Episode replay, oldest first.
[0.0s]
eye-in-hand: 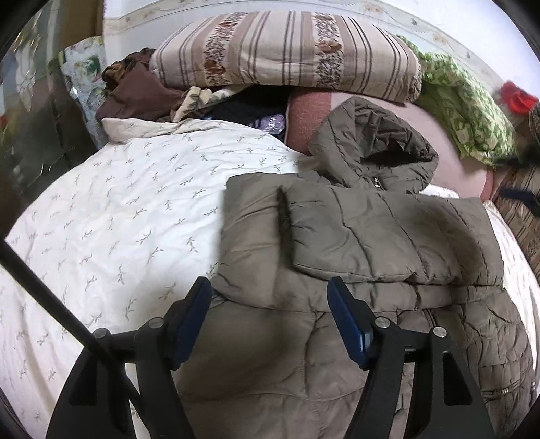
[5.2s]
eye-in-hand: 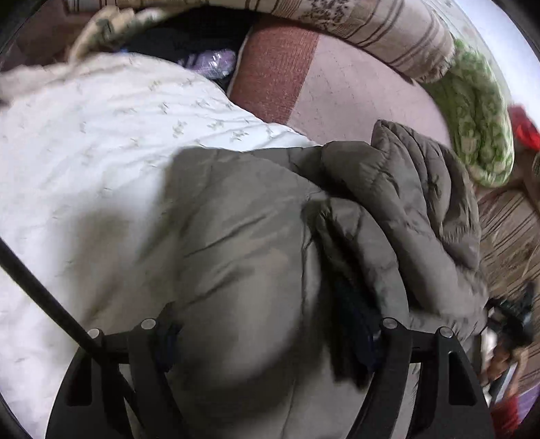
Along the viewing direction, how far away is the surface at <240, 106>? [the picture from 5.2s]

31.6 cm.

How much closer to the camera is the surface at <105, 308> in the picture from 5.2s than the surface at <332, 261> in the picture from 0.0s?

6.8 cm.

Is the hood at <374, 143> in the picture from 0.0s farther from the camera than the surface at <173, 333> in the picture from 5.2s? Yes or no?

Yes.

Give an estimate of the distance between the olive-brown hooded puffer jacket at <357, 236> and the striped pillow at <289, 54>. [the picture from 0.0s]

46.1 cm.

